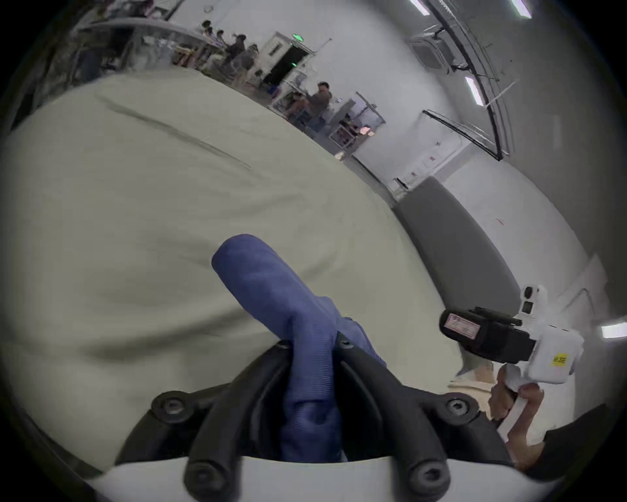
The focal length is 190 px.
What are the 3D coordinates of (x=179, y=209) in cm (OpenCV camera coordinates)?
(-18.5, -5.9, 21.0)

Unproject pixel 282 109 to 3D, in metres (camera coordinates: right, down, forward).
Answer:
(-0.714, -3.287, 3.471)

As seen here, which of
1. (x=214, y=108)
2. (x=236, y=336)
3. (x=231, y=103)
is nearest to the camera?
(x=236, y=336)

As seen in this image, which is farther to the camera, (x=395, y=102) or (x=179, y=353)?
(x=395, y=102)

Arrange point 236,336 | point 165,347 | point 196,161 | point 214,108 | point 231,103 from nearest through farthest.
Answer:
point 165,347, point 236,336, point 196,161, point 214,108, point 231,103

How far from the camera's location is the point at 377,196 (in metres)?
1.455

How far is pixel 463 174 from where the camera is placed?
570.0 centimetres

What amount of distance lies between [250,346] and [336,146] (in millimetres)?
6762

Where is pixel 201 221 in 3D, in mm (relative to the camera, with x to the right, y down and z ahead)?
(-157, -43, 229)

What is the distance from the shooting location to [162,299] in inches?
5.60

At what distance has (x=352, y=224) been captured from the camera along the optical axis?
0.610m

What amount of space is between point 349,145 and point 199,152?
7535 millimetres

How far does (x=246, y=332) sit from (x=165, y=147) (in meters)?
0.351

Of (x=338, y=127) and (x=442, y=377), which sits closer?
(x=442, y=377)

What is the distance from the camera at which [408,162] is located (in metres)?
7.054

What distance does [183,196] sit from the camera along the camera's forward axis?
0.224 m

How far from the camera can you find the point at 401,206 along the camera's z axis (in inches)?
59.91

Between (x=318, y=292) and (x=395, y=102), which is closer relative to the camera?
(x=318, y=292)

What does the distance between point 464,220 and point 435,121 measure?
7.977 m

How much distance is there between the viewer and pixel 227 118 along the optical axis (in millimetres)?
471

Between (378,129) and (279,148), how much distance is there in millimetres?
7416

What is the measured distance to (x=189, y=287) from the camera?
0.561 feet

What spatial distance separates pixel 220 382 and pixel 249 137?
0.600 metres
